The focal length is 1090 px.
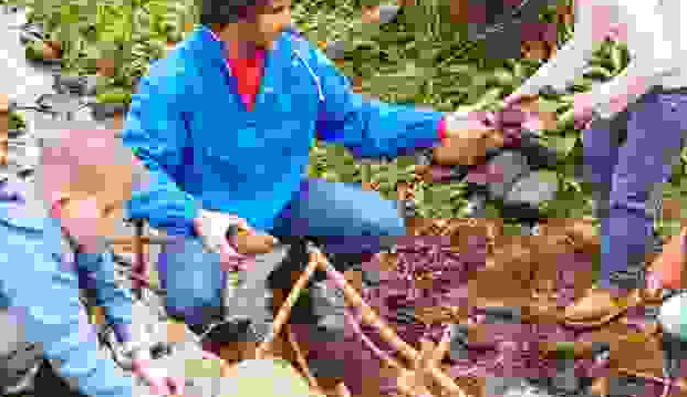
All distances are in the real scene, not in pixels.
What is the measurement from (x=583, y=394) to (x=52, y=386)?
171 centimetres

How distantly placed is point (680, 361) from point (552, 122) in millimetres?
1176

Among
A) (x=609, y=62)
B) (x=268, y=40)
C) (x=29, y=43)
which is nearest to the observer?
(x=268, y=40)

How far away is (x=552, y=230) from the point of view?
14.2 ft

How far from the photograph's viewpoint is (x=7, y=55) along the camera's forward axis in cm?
641

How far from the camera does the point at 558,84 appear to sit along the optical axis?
376 centimetres

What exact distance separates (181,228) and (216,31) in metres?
0.61

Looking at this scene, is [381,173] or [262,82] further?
[381,173]

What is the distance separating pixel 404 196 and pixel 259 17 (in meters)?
1.73

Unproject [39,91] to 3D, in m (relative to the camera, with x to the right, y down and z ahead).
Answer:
(-1.70, -0.60, 5.94)

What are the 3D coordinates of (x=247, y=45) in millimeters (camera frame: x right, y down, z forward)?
(-294, -467, 3298)

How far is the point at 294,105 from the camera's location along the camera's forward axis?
350 centimetres

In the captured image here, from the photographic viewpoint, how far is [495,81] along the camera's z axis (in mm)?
4987

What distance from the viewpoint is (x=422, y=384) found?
3.57 meters

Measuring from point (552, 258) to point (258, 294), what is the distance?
3.78 ft

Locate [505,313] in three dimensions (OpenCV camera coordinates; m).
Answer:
(0.59, 0.42, 4.03)

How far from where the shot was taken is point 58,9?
6.75 metres

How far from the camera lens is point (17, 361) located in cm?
283

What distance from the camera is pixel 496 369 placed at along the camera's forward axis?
12.5 ft

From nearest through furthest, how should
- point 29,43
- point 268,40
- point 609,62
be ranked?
point 268,40, point 609,62, point 29,43

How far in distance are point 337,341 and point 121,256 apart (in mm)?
1004

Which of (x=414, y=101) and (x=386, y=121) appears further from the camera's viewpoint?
(x=414, y=101)

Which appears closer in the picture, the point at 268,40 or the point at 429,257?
the point at 268,40
